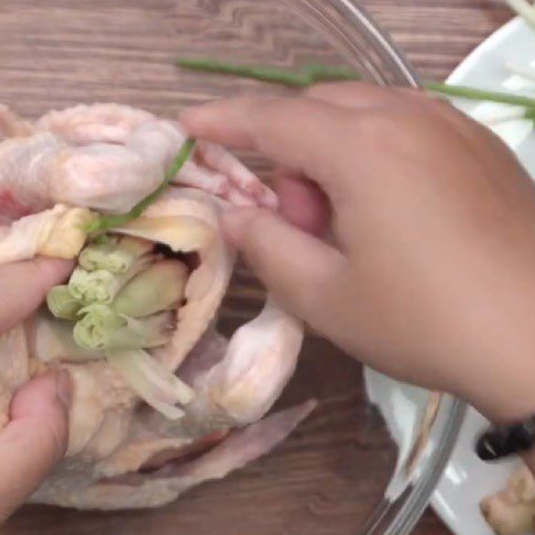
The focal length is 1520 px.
How far is the green scallion leaf at (270, 72) from the sliced ginger at (521, 513)?
[A] 0.23 metres [B] 0.15 metres
A
From the camera, how far is the raw poultry meat at (52, 216)?
[A] 0.32 metres [B] 0.09 metres [C] 0.17 metres [D] 0.61 metres
D
Looking at this photo, what's the depth of the sliced ginger at (521, 513)?
[A] 0.99 metres [B] 0.46 metres [C] 0.68 metres
C
